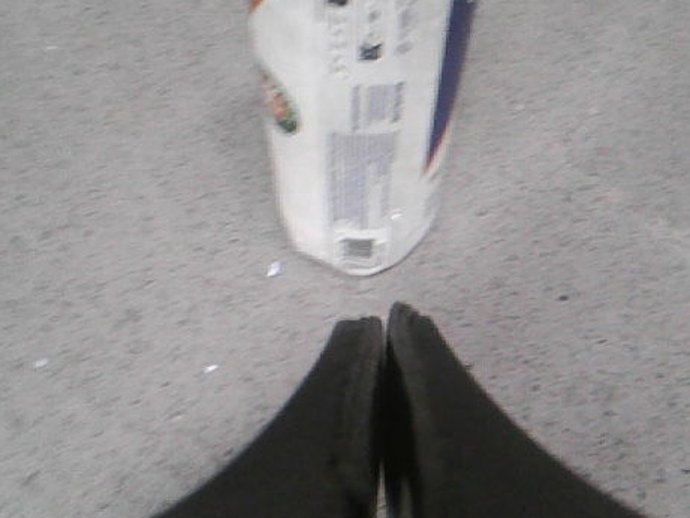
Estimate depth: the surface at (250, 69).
40.5 centimetres
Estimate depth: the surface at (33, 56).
40.9 centimetres
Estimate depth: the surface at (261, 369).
32.2 centimetres
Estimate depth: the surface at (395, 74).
21.6 centimetres
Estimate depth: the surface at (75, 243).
35.3 centimetres
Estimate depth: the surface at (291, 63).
21.8 centimetres
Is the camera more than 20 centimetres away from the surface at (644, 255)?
yes
